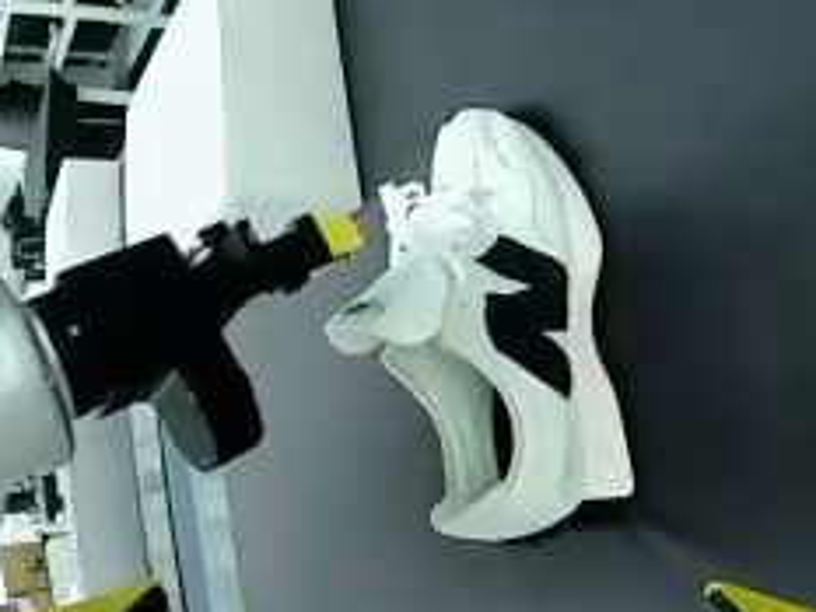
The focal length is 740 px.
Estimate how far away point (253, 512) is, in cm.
94.2
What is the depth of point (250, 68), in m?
0.653
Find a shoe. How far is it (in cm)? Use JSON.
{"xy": [481, 306], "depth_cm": 43.3}
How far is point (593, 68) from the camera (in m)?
0.464
